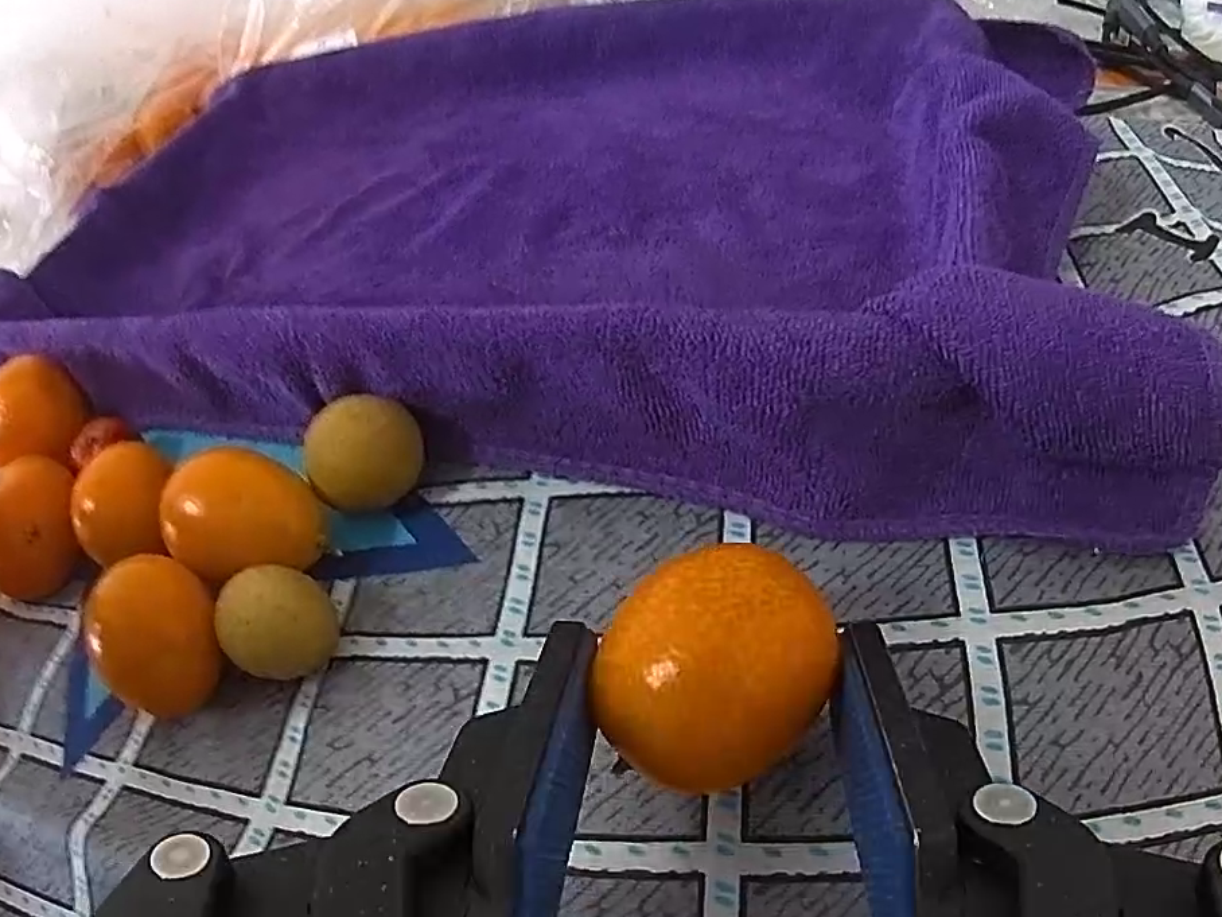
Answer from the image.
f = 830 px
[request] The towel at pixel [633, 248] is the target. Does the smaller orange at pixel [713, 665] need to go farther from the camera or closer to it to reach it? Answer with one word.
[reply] Farther
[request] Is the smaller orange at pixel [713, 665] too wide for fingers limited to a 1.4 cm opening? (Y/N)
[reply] Y
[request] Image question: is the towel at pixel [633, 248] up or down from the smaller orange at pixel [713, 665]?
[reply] Up
